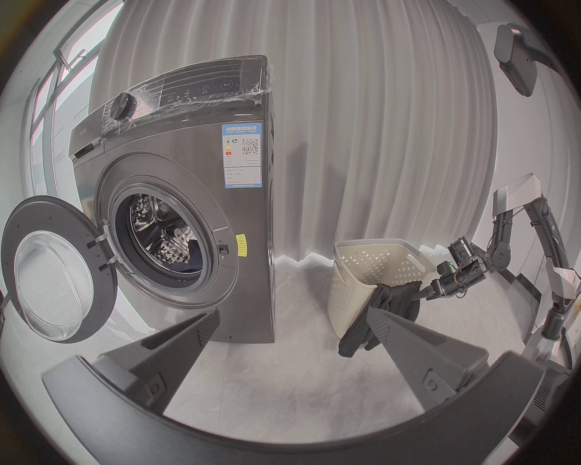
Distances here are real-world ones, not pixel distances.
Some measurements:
[request] how far between the spot at column 255, row 354 and the spot at column 233, row 216
[reply] about 55.6 cm
[request] Along the viewing direction, how far away is the grey washing machine at column 181, row 200?
[reply] about 28.0 cm
[request] What's the camera's distance to the garment at column 388, row 303?
[reply] about 39.5 cm
